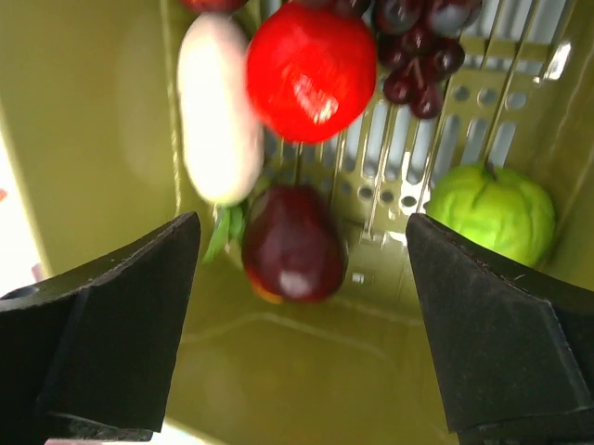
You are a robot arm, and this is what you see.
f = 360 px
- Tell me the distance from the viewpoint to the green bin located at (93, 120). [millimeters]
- ~197 millimeters
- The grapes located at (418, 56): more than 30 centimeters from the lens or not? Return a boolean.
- false
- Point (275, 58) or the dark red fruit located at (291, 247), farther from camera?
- the dark red fruit located at (291, 247)
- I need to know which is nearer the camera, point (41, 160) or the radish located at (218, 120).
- point (41, 160)
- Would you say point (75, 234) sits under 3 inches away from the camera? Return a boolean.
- false
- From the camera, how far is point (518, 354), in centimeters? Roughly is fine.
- ~7 centimeters
